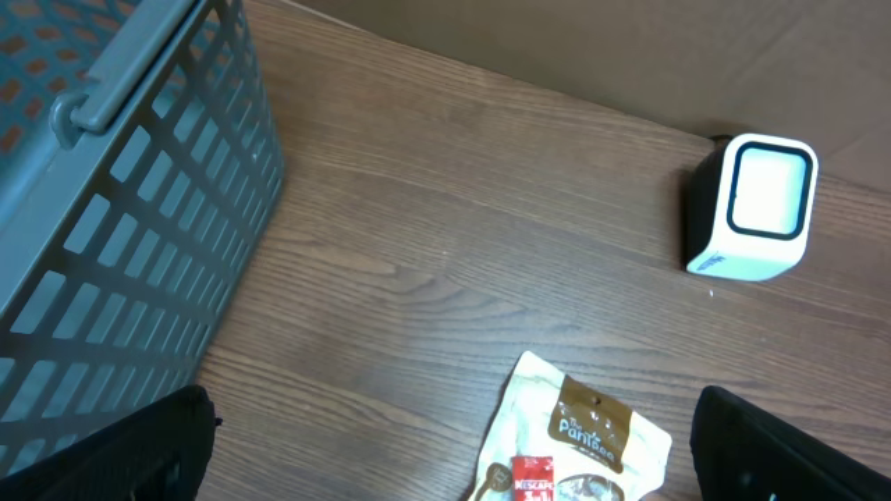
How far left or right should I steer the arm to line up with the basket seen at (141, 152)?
left 14.4 centimeters
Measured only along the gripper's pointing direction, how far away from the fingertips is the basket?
14.1 centimeters
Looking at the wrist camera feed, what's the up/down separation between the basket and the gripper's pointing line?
up 2.1 centimeters
